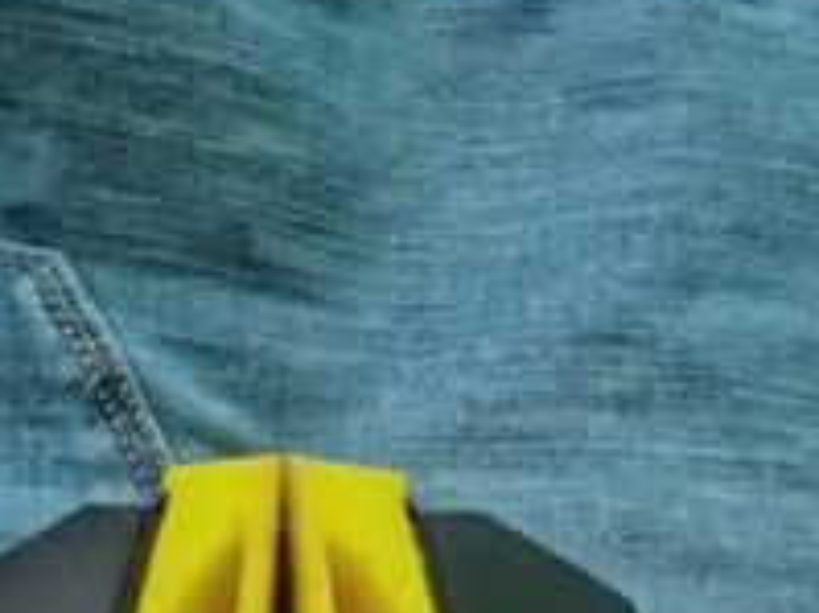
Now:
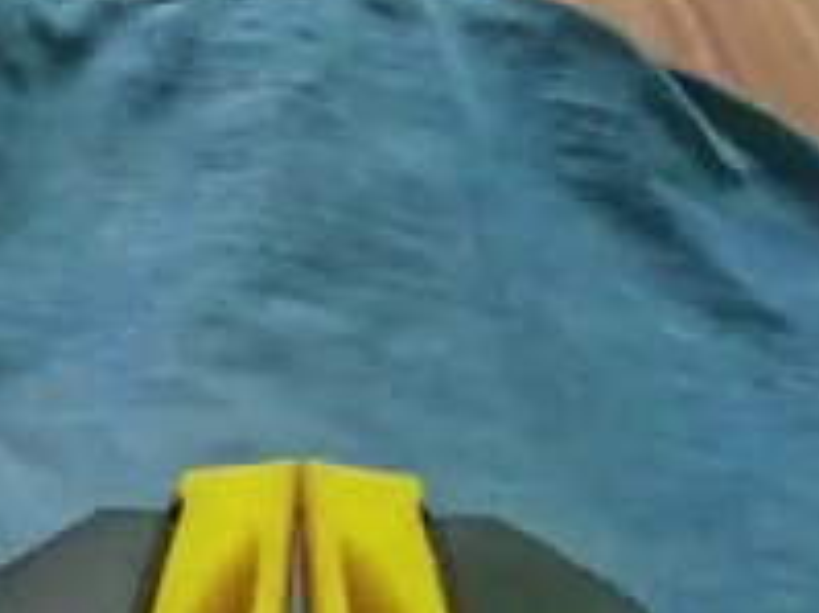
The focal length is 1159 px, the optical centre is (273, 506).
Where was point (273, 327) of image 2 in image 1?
[696, 338]
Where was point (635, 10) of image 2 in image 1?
out of view
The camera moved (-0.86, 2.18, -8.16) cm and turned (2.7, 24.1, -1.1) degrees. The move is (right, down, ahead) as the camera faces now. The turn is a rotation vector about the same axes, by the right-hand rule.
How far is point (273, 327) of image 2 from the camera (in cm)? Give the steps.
Match in image 1: (696, 338)
Lens distortion: too large to triangulate
Depth by eye ≈ 27.9 cm
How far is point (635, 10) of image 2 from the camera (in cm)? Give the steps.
Match in image 1: out of view, so can't triangulate
Depth by eye ≈ 43.0 cm
